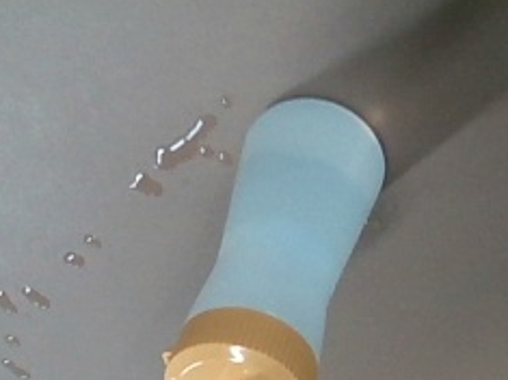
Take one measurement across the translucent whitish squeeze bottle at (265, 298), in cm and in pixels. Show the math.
Physical size: about 4.7 cm
Edge pixels: (209, 279), (325, 319)
Size in pixels = sqrt((325 - 209)^2 + (319 - 279)^2) = 123 px
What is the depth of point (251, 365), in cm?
28.8
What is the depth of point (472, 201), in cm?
42.5
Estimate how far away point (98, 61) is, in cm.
40.4
